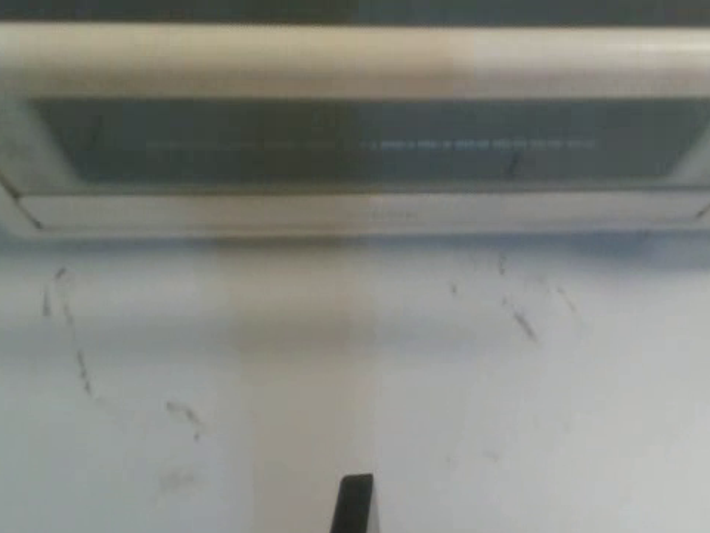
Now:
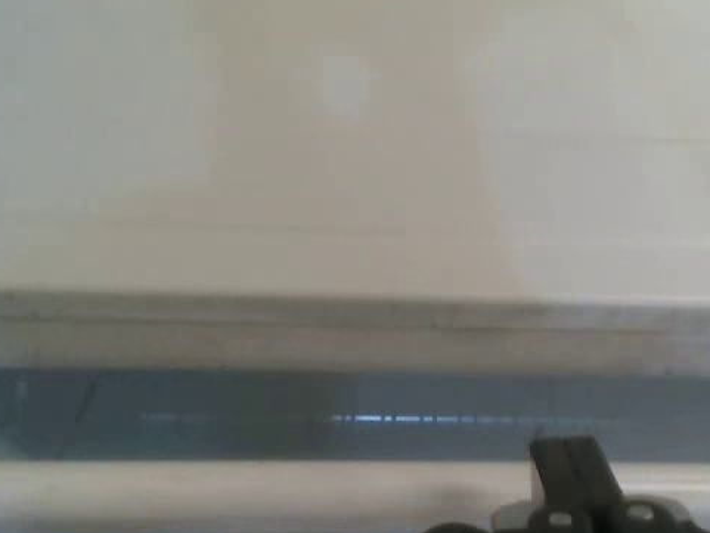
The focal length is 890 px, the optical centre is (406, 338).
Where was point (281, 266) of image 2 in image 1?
out of view
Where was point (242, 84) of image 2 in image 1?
out of view
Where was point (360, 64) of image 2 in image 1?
out of view
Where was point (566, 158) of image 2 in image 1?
out of view
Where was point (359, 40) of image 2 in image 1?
out of view
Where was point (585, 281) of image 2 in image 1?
out of view
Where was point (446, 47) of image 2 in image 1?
out of view
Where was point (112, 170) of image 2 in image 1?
out of view
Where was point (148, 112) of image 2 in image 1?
out of view
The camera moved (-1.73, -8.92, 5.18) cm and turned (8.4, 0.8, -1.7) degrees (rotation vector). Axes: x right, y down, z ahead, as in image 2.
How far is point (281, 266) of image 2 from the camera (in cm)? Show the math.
Same point in image 1: out of view, so can't triangulate
Depth by eye: about 24.2 cm
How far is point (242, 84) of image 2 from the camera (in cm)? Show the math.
Same point in image 1: out of view, so can't triangulate
Depth by eye: about 26.9 cm
